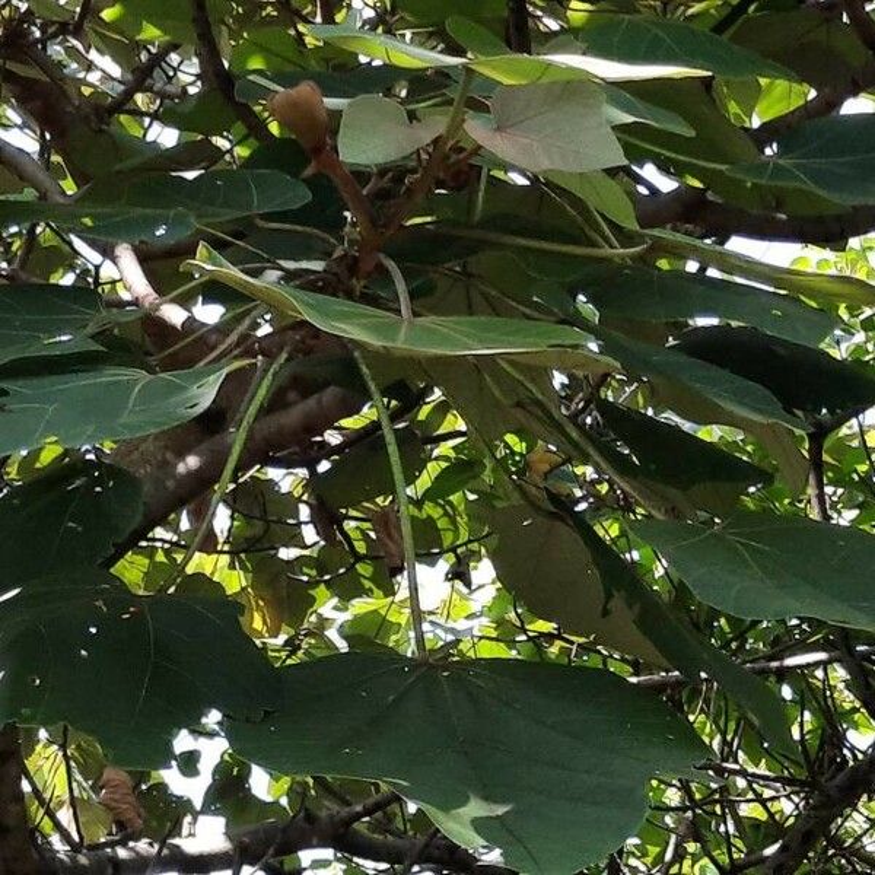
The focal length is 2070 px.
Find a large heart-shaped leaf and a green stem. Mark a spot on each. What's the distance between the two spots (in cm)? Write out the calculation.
Large heart-shaped leaf: pixel (481, 745), depth ≈ 87.0 cm
Green stem: pixel (400, 499), depth ≈ 97.5 cm
Offset in the image plane ≈ 10.7 cm
Depth offset = 97.5 - 87.0 = 10.5 cm
Total distance = √(offset in the image plane² + depth offset²) = √(10.7² + 10.5²) = 15.0 cm
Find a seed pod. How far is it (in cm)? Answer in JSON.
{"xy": [302, 114], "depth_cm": 92.2}
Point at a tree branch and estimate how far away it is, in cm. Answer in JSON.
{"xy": [254, 454], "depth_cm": 138.2}
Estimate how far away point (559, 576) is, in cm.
124.5
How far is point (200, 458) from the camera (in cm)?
132.6
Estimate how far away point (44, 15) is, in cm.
181.6
